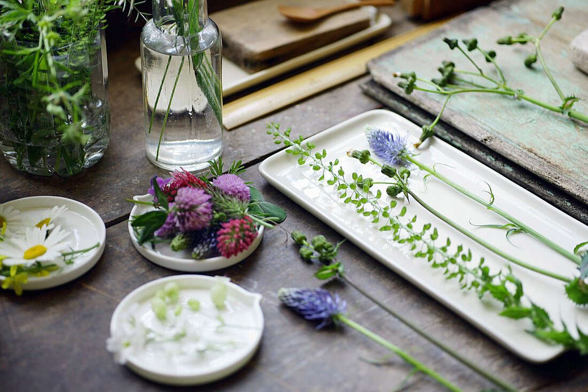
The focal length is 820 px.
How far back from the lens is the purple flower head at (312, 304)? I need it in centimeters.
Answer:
47.9
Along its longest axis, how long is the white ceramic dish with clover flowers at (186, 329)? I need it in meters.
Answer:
0.090
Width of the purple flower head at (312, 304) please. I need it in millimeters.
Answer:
19
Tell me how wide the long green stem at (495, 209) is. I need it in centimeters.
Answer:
0.3
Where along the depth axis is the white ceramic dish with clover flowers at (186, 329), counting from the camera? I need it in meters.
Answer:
0.466
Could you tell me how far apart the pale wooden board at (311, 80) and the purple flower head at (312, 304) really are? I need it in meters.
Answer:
0.265
